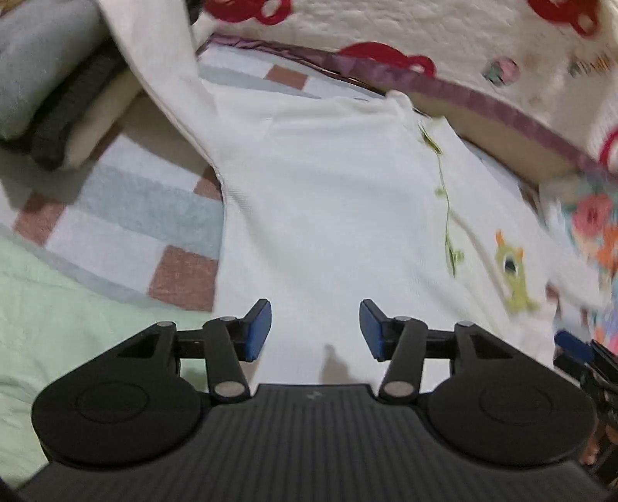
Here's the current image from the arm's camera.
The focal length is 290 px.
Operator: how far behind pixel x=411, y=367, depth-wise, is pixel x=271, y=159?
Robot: 27.8 centimeters.
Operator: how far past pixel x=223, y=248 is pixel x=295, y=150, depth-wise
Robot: 9.0 centimeters.
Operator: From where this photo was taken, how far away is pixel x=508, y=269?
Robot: 39.7 centimeters.
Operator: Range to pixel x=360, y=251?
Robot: 31.6 centimeters.
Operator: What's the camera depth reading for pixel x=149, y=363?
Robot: 6.4 centimeters.
